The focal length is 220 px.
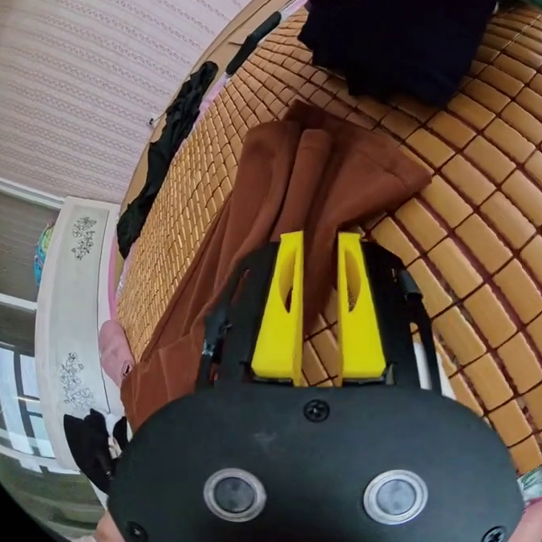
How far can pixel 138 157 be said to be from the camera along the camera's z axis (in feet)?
4.918

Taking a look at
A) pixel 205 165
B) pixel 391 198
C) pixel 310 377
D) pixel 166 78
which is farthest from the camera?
pixel 166 78

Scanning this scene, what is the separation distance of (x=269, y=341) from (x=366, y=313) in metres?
0.034

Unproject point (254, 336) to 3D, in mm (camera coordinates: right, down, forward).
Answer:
(-6, 22, 74)

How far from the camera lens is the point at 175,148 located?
0.640 m

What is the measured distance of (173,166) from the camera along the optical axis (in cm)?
62.1

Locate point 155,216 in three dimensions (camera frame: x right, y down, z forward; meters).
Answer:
(-0.378, -0.159, 0.677)

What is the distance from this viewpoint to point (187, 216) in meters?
0.450

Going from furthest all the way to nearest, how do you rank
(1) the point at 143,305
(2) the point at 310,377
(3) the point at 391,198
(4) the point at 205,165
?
(1) the point at 143,305 > (4) the point at 205,165 > (2) the point at 310,377 > (3) the point at 391,198

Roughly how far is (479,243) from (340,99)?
0.675ft

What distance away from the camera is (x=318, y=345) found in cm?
18.6

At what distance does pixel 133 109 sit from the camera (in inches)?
46.64

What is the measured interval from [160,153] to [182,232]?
418 mm

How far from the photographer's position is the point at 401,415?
42 mm

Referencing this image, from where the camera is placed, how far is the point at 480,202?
97mm

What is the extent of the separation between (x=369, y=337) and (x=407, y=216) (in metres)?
0.113

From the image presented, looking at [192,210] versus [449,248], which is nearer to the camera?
[449,248]

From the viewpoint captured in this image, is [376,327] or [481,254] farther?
[481,254]

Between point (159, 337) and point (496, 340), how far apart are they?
0.572 meters

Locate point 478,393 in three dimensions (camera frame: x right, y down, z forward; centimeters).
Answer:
(12.1, 8.5, 9.1)

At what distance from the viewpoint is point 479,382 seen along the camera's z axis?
0.092 m

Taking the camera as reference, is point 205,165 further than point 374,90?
Yes

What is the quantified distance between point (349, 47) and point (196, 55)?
1583 millimetres
